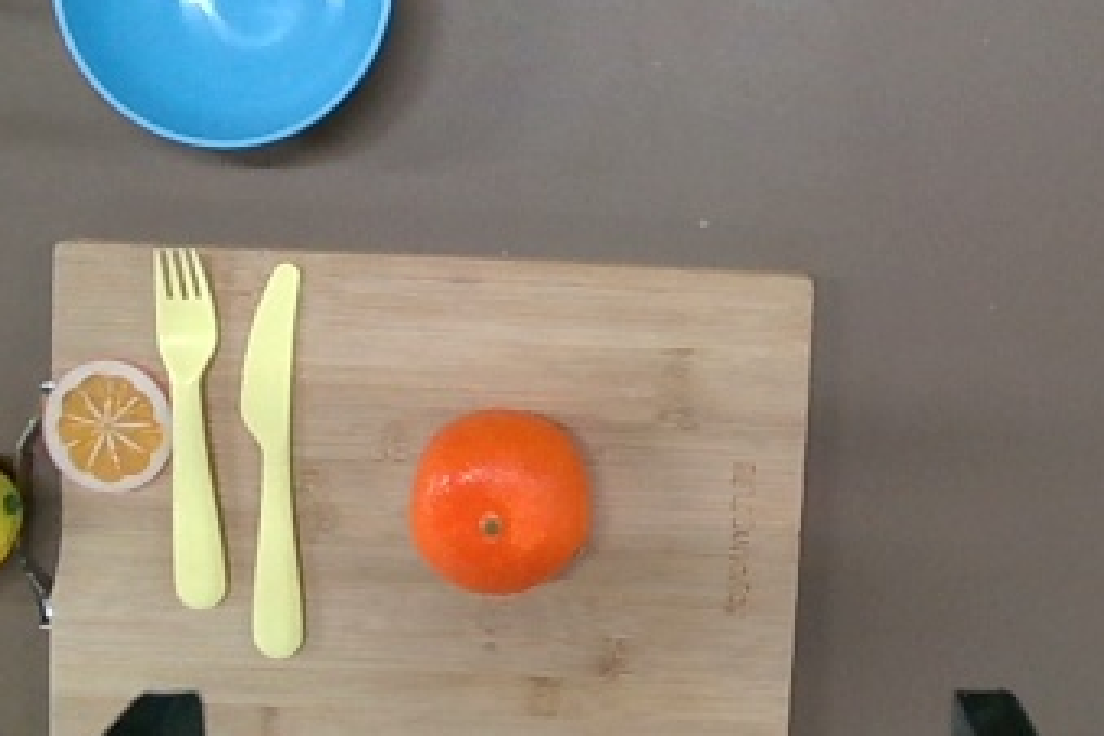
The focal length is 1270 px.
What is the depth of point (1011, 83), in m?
0.56
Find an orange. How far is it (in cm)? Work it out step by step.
Position in the image: (499, 499)
Endpoints: (503, 411), (503, 594)
Apparent span = 594 - 411 = 183 px
Actual span: about 7.2 cm
Distance from the camera = focal length * actual span / apparent span = 1270 * 7.2 / 183 = 50.0 cm
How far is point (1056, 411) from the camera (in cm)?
56.9
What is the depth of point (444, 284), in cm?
54.9
